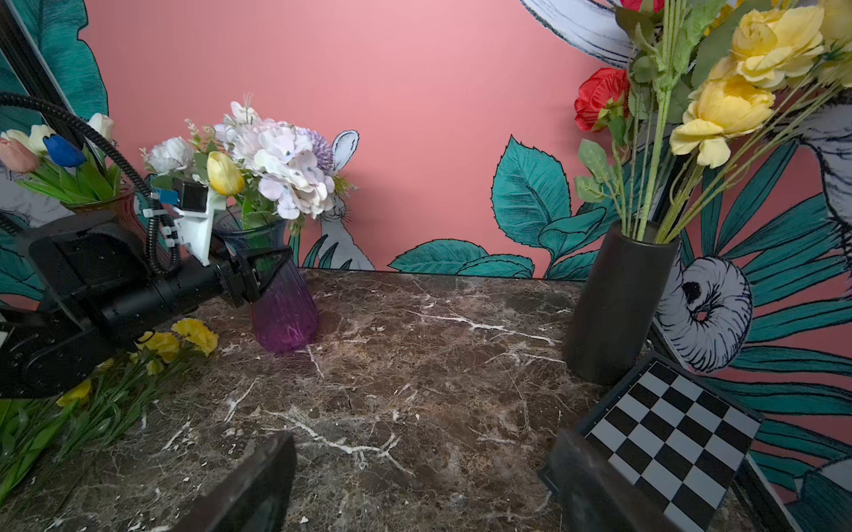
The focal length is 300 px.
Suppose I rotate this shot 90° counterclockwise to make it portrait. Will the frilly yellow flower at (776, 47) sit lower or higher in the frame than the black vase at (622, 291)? Higher.
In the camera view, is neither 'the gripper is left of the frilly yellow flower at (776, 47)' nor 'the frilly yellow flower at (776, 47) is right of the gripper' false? Yes.
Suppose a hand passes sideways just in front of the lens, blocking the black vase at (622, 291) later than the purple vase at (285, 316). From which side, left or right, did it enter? Left.
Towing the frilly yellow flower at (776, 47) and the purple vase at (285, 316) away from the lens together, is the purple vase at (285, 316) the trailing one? No.
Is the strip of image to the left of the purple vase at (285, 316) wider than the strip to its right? No.
